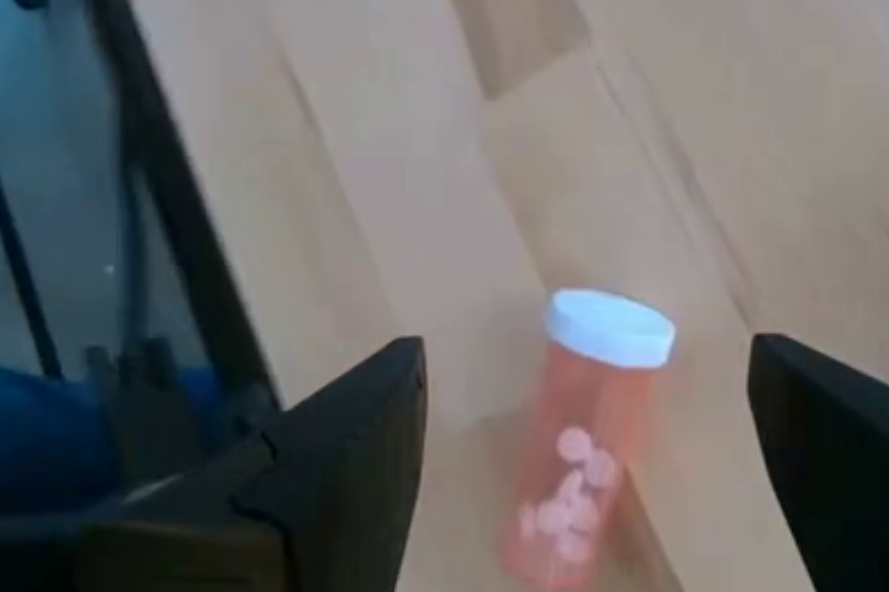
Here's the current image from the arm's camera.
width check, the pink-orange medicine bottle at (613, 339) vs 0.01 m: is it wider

Yes

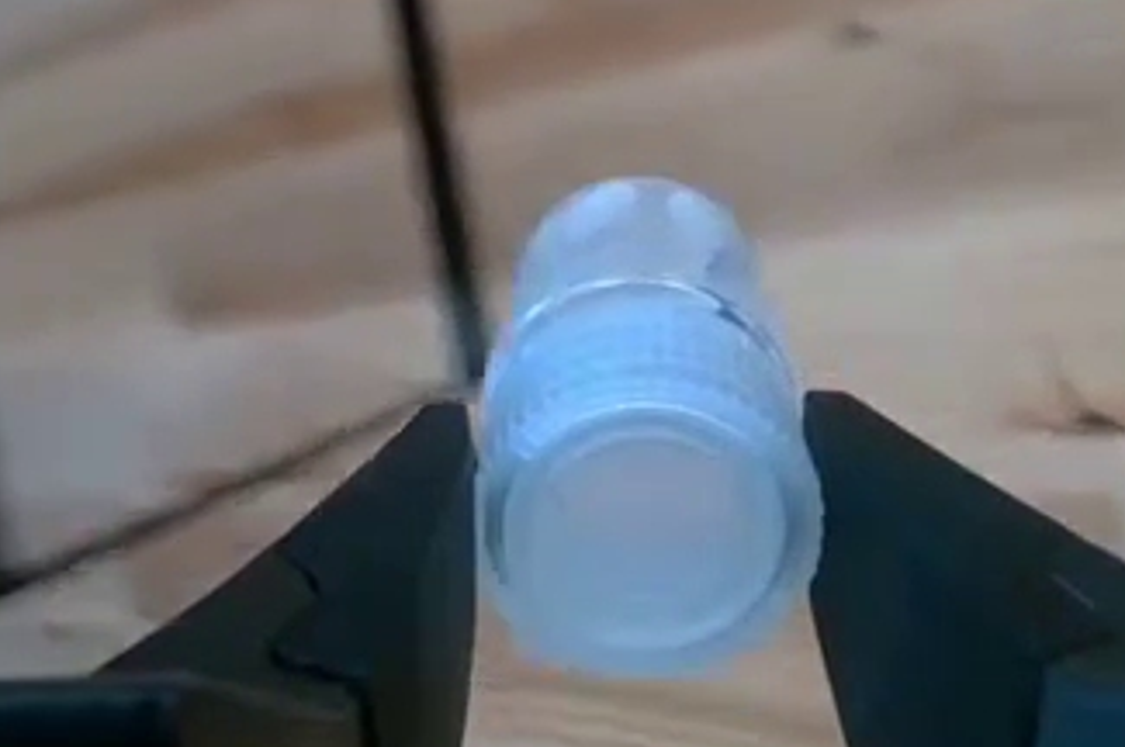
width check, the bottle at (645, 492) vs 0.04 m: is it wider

No

